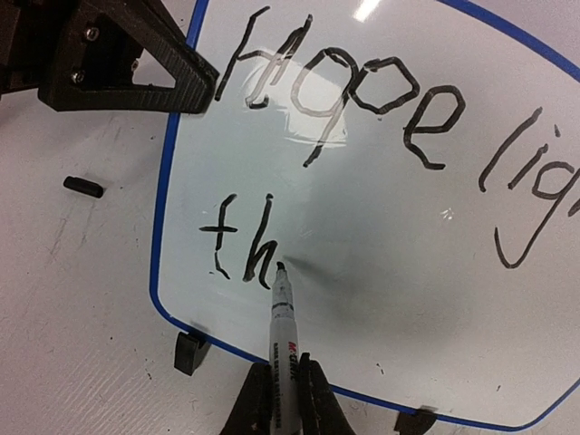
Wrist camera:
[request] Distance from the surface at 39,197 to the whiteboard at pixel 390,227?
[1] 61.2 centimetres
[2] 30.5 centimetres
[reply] 2
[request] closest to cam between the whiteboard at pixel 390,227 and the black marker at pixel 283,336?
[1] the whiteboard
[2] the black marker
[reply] 2
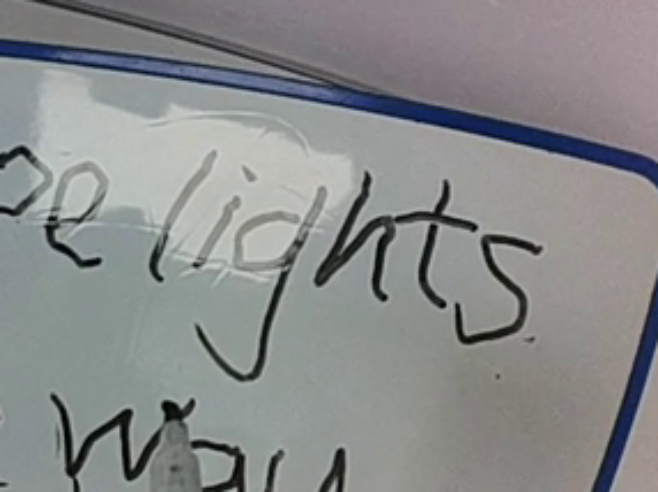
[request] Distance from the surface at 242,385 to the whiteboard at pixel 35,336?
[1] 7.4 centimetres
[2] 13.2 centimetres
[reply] 1
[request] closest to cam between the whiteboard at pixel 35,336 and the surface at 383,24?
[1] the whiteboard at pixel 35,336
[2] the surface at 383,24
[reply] 1
